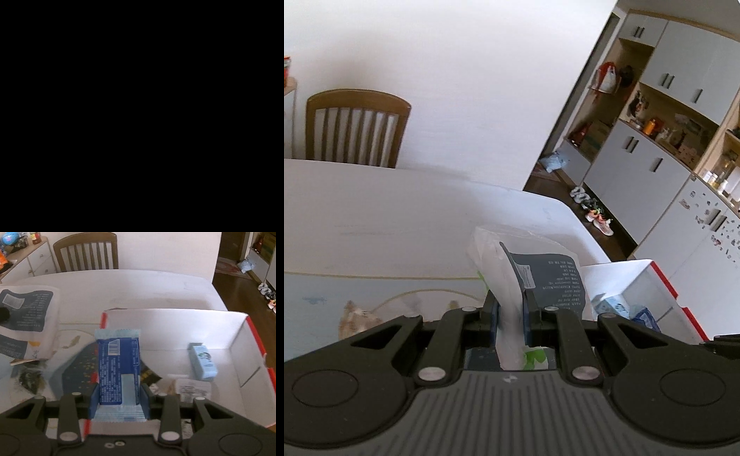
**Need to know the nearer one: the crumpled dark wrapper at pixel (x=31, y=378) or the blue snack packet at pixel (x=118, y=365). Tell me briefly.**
The blue snack packet is closest.

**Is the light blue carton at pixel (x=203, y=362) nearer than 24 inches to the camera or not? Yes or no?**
Yes

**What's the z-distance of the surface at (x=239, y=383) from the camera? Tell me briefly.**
Its depth is about 11.8 inches.

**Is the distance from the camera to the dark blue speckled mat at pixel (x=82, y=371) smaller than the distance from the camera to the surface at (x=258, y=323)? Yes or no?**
Yes

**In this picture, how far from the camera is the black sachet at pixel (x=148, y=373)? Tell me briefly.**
I'd estimate 11.7 inches.

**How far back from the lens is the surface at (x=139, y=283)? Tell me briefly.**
19.5 inches or so.

